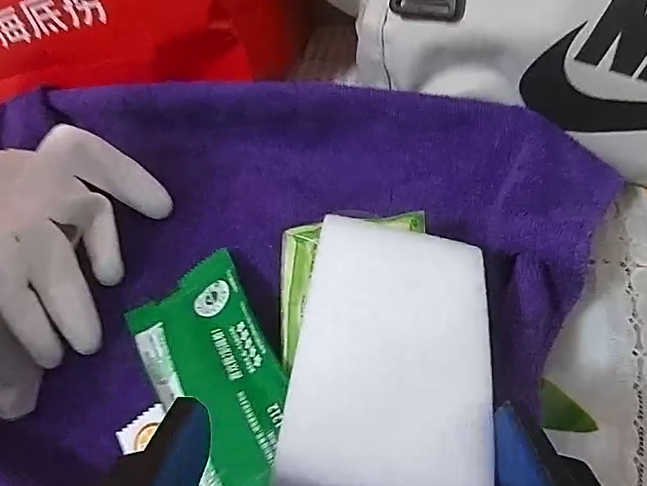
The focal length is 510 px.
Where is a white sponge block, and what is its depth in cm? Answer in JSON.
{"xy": [388, 406], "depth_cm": 11.8}
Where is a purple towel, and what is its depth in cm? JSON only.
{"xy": [249, 161], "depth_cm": 24.3}
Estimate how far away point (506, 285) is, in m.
0.169
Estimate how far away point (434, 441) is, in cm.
11.3
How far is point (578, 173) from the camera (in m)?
0.184
